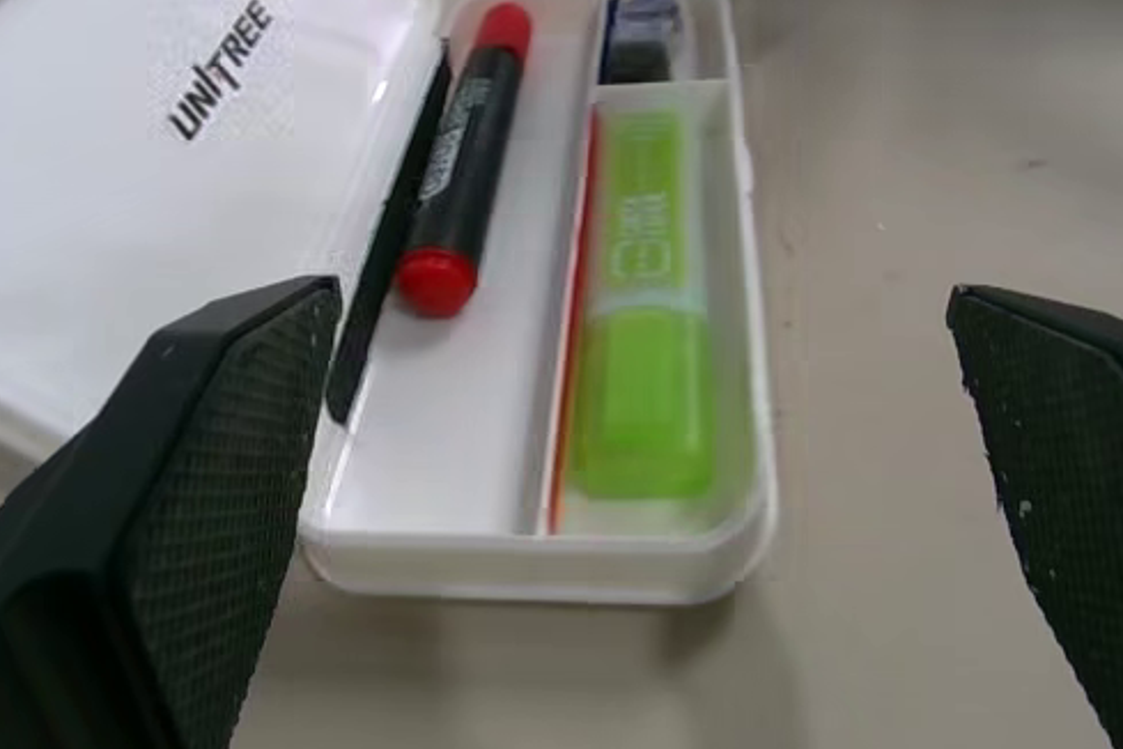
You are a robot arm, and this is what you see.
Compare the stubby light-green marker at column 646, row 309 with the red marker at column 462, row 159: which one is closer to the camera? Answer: The stubby light-green marker is nearer.
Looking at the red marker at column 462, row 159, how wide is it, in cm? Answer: My estimate is 1.7 centimeters.
